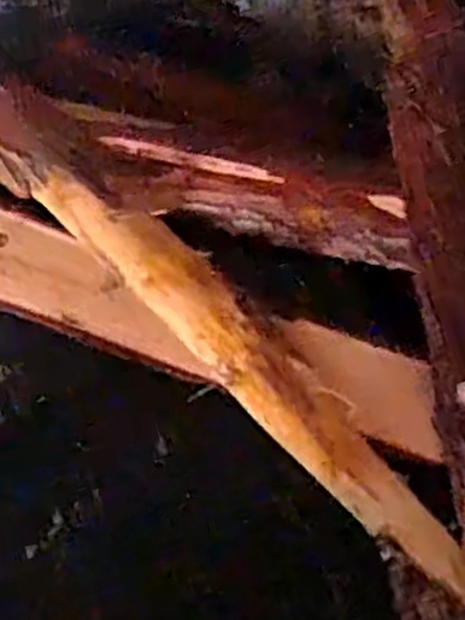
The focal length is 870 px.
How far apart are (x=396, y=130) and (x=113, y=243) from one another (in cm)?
21.4

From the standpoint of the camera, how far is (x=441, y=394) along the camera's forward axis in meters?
0.547

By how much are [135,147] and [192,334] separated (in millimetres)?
143

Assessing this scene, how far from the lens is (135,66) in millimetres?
724

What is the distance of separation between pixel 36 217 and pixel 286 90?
0.272 metres

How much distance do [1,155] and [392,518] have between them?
0.344 metres

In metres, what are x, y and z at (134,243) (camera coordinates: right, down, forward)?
(-0.065, -0.044, 0.568)

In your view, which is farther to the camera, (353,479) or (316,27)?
(316,27)

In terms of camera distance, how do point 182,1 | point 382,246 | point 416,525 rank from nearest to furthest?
point 416,525
point 382,246
point 182,1

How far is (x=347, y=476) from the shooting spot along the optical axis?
52.9 cm

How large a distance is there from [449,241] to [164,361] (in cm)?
20.6

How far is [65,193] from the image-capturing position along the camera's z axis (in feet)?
1.888

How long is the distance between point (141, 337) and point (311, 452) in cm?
12.6

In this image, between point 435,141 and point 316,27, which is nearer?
point 435,141

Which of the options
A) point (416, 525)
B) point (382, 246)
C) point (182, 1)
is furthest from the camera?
point (182, 1)

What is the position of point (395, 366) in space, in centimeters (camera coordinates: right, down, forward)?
(10.3, 3.5, 56.3)

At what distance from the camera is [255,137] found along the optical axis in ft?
2.517

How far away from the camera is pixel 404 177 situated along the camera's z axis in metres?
0.607

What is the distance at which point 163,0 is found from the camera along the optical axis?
2.292ft

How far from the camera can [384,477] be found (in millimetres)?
528

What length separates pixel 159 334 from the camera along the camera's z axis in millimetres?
554

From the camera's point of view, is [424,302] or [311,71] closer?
[424,302]

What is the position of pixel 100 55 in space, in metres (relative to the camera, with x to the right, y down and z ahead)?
(-0.110, -0.212, 0.707)
